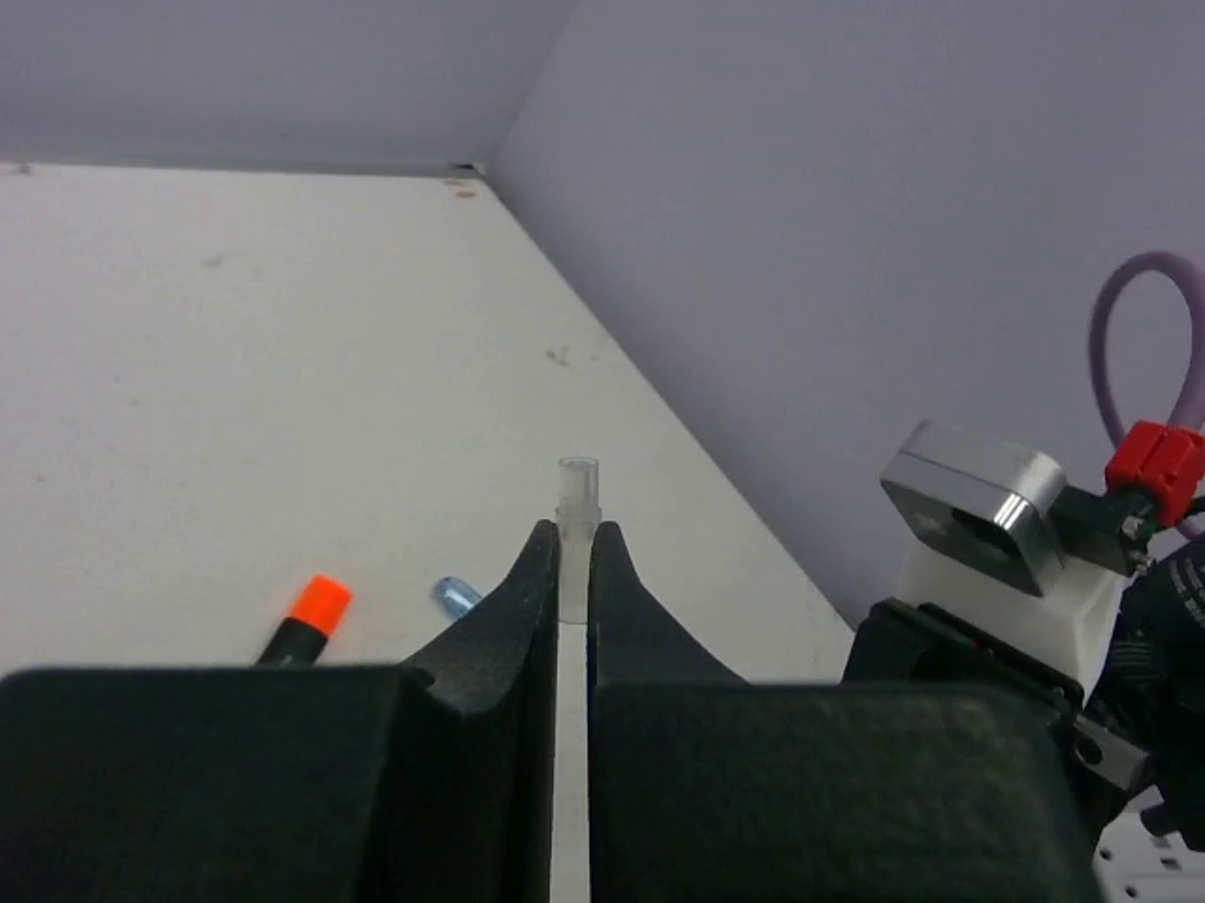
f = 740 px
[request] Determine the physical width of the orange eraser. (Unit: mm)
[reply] Roughly 25 mm.
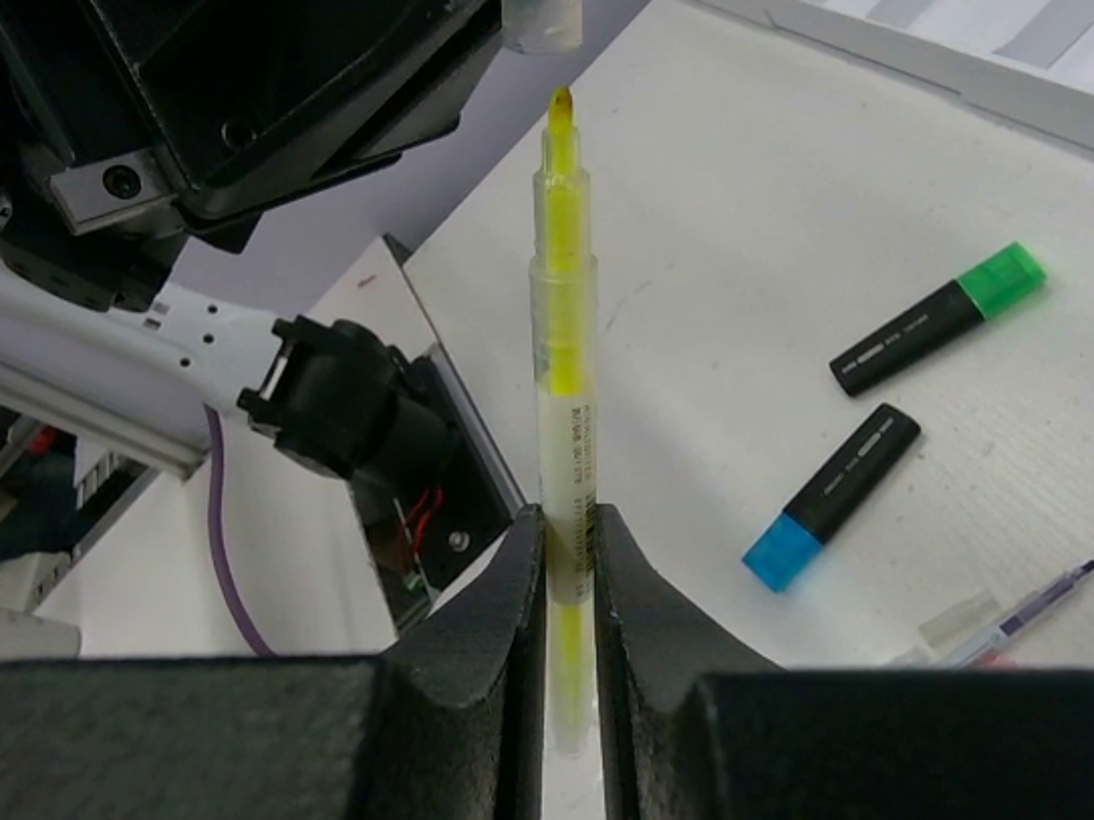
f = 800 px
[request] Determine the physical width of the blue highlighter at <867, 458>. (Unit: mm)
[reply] Roughly 24 mm.
